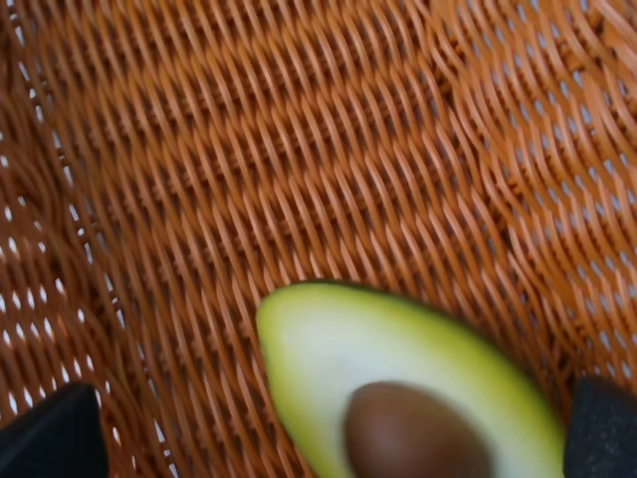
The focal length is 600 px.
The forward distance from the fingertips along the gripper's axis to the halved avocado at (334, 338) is 0.027 meters.
